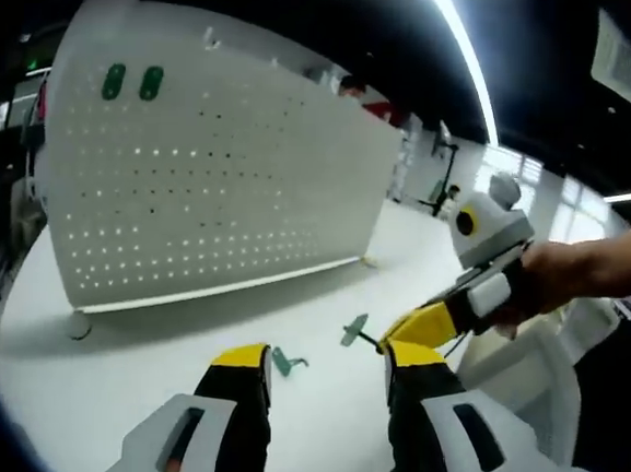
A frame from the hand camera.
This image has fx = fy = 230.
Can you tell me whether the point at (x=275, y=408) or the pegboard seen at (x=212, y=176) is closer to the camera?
The point at (x=275, y=408) is closest.
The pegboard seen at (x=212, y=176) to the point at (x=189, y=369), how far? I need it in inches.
Approximately 10.1 in.
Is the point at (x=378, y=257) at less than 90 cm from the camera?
yes
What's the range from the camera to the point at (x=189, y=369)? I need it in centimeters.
Depth: 22.1 cm.
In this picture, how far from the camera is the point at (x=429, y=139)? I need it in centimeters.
About 450.8 cm.
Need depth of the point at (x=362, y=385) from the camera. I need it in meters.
Close to 0.263 m.
